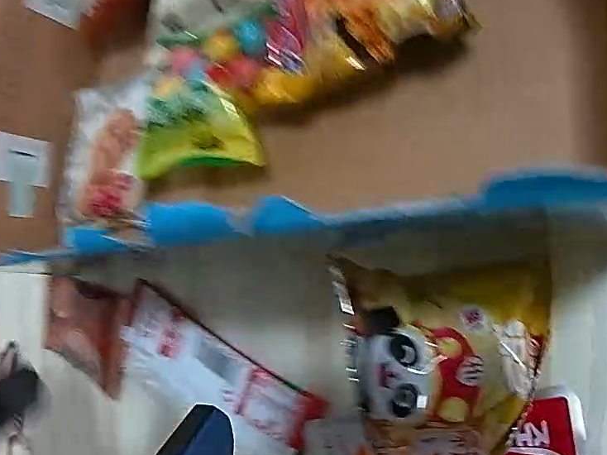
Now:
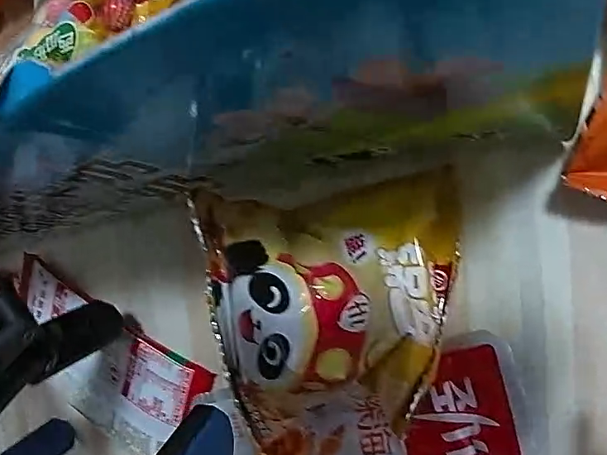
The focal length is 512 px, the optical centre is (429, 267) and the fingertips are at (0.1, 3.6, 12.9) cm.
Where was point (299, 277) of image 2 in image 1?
[425, 338]
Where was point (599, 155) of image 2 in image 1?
out of view
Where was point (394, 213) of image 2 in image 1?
[503, 294]
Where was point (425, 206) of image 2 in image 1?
[527, 290]
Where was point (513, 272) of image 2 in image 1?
[587, 342]
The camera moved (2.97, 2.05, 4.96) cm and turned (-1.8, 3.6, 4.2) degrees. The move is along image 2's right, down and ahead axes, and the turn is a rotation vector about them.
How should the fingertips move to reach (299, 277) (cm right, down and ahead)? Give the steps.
In image 1: (425, 338)
Lens distortion: small
With the camera's turn undone = (425, 338) rotated by (1.8, -3.6, -4.2) degrees = (397, 323)
Shift in x = 397 − 299 = 98 px
Pixels from centre = 397 − 429 = -32 px
Depth = (focal length × move right − pixels from centre × move ahead) ÷ shift = (512 × 2.97 − (-32) × 4.96) ÷ 98 = (1520.64 − (-158.72)) ÷ 98 = 1679.36 ÷ 98 = 17.1 cm
Right of the camera ≈ -4.5 cm
Down from the camera ≈ 0.3 cm
Offset = (right, down, depth) − fingertips = (-4.5, 0.3, 17.1) − (0.1, 3.6, 12.9) = (-4.6, -3.3, 4.2) cm
Is that point where the fingertips would close? no
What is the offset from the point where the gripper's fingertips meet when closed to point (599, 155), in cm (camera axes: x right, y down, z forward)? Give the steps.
In image 1: out of view, so can't triangulate
Depth by eye ≈ 15.6 cm
Right of the camera ≈ 5.5 cm
Down from the camera ≈ -3.6 cm
Offset = (right, down, depth) − fingertips = (5.5, -3.6, 15.6) − (0.1, 3.6, 12.9) = (5.4, -7.2, 2.7) cm
Is that point where the fingertips would close? no
